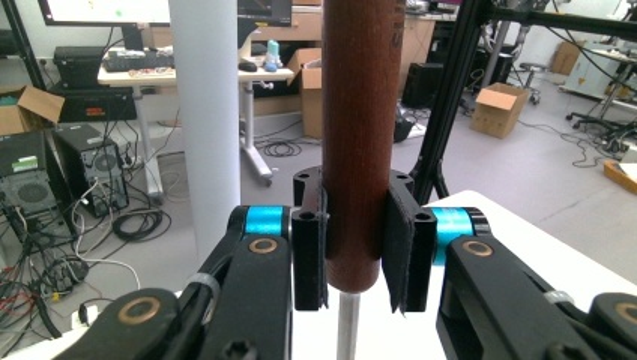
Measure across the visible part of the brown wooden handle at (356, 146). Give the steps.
Real size ≈ 1.8 cm
Edges: (323, 146), (391, 146)
Size in the image = 391 − 323 = 68 px
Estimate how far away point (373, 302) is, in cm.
46.2
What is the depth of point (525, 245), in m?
0.603
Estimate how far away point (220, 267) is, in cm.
6.9
